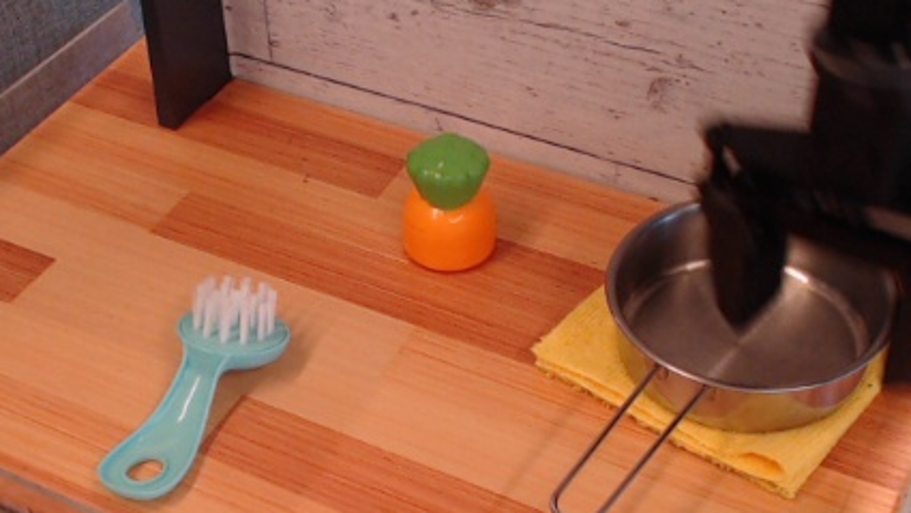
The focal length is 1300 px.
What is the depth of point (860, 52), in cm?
34.9
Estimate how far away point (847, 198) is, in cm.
37.6
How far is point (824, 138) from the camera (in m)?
0.372
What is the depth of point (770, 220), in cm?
41.0
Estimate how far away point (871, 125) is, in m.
0.359
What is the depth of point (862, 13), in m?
0.343
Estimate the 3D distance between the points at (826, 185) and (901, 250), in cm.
3.1
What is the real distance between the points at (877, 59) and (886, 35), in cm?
0.7
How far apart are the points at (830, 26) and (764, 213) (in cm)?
7.3
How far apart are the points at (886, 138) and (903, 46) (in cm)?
2.8
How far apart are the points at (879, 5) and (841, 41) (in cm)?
1.6
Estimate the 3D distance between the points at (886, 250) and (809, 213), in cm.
2.7
